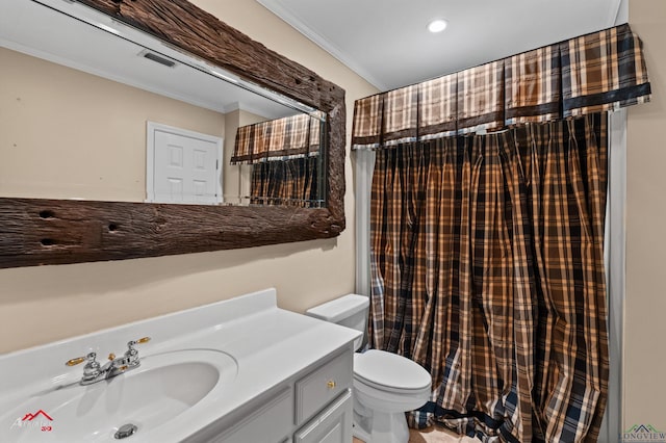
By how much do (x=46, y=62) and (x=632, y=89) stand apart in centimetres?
219

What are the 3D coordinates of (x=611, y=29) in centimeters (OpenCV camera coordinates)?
(126, -87, 135)

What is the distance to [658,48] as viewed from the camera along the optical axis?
4.19 feet

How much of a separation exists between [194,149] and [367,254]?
1470mm

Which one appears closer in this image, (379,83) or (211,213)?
(211,213)

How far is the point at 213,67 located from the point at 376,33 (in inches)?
40.8

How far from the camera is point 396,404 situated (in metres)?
1.53

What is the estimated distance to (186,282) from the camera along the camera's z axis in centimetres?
125

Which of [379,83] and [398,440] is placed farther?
[379,83]

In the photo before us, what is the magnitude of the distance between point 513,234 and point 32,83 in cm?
216

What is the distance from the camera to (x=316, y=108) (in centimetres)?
180

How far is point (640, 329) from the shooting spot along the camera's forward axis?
4.29 ft

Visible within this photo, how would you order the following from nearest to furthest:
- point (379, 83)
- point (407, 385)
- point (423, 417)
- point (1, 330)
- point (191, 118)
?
1. point (1, 330)
2. point (191, 118)
3. point (407, 385)
4. point (423, 417)
5. point (379, 83)

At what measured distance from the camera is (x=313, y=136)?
1.80m

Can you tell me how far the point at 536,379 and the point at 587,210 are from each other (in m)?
0.96

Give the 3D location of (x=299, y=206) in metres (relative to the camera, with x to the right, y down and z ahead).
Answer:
(-0.19, -0.09, 1.69)

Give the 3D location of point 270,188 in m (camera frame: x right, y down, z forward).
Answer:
(-0.32, -0.17, 1.53)

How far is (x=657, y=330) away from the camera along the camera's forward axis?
1283 millimetres

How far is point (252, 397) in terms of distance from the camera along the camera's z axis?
0.83 metres

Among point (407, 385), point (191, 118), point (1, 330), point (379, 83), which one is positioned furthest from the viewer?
point (379, 83)

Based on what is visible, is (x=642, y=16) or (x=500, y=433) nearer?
(x=642, y=16)

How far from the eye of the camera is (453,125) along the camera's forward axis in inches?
71.6

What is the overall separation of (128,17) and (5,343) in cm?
108
